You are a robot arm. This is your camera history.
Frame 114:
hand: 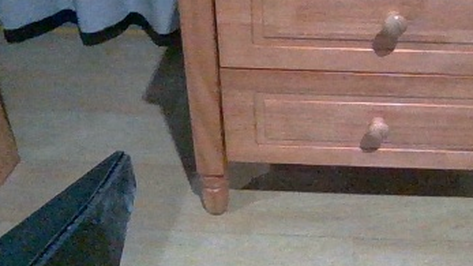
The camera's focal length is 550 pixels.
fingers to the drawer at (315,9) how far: around 17.6in
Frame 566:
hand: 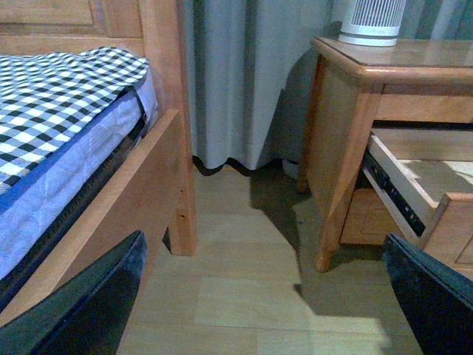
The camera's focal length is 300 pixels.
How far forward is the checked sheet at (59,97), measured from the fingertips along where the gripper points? around 9.0in
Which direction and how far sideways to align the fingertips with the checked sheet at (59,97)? left: 7.5in
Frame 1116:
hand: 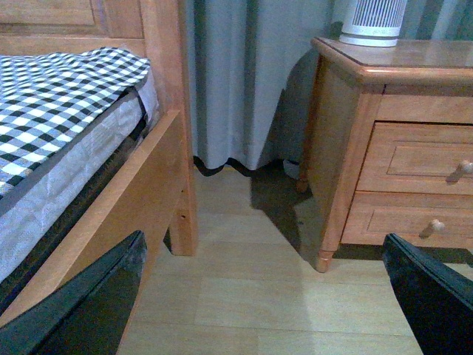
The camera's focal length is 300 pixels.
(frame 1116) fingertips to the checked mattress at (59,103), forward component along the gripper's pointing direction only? around 8.6in
